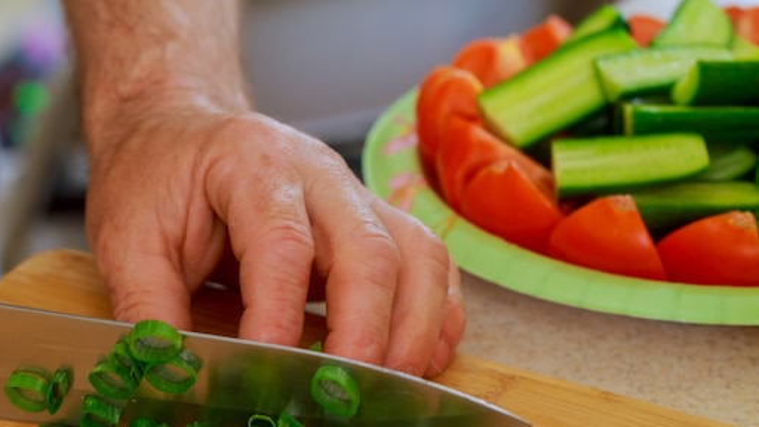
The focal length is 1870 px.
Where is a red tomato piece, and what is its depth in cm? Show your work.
Position in the image: (608, 239)
Endpoints: (556, 226), (658, 254)
Span in pixels = √((658 − 556)² + (254 − 226)²) = 106 px
Physical span ≈ 4.2 cm
Distance = focal length × physical span ÷ span in pixels = 1870 × 4.2 ÷ 106 = 74.1 cm
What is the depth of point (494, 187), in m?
0.770
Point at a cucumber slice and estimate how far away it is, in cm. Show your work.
Position in the image: (552, 91)
Endpoints: (492, 131), (632, 37)
Span in pixels = √((632 − 492)² + (131 − 37)²) = 169 px
Physical span ≈ 7.4 cm
Distance = focal length × physical span ÷ span in pixels = 1870 × 7.4 ÷ 169 = 81.9 cm
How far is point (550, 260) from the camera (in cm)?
75.8
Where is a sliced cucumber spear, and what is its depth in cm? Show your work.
Position in the image: (626, 162)
Endpoints: (553, 169), (707, 154)
Span in pixels = √((707 − 553)² + (169 − 154)²) = 155 px
Physical span ≈ 6.4 cm
Distance = focal length × physical span ÷ span in pixels = 1870 × 6.4 ÷ 155 = 77.2 cm
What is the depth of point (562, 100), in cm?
82.0
